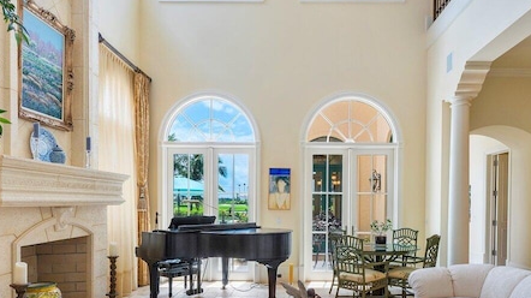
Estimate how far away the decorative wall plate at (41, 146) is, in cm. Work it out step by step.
Edges: (42, 126), (42, 161)
Actual size ≈ 34.9 cm
Apparent size = 161 − 126 = 35 px
Focal length ≈ 430 px
Distance = focal length × actual size ÷ apparent size = 430 × 34.9 ÷ 35 = 428.8 cm
